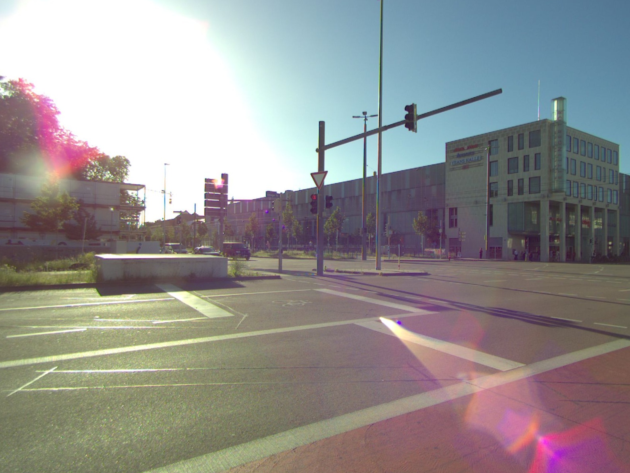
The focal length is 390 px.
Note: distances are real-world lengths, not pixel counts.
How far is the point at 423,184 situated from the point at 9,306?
77522mm

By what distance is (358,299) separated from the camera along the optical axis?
31.0 ft

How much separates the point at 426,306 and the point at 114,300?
22.4ft

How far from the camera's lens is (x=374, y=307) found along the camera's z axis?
830 cm

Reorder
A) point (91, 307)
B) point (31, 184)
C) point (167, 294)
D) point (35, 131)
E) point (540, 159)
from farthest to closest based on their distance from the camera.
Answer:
point (540, 159) > point (35, 131) > point (31, 184) > point (167, 294) > point (91, 307)

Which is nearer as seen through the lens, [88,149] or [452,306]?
[452,306]

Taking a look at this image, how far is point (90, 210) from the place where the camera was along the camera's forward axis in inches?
1713

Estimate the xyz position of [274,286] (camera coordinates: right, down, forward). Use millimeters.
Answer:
(-1164, 1378, 11102)

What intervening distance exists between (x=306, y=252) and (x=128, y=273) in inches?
1400

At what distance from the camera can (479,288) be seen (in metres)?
12.3

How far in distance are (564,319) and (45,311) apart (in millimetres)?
9866

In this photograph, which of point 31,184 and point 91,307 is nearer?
point 91,307

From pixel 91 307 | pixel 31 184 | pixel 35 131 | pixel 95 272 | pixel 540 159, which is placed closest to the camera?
pixel 91 307

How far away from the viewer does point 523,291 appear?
39.2 feet

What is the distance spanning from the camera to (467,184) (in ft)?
234

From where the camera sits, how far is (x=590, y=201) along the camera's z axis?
7010 cm

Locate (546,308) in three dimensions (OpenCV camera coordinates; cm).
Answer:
(512, 153, 882)

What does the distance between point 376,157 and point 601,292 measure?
11.1 m

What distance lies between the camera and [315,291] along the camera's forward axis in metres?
10.5

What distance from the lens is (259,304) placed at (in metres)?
8.31

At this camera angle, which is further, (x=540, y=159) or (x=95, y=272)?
(x=540, y=159)

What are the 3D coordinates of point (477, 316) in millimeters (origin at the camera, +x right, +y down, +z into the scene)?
(3162, 1506, 7753)

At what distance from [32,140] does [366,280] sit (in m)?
49.8
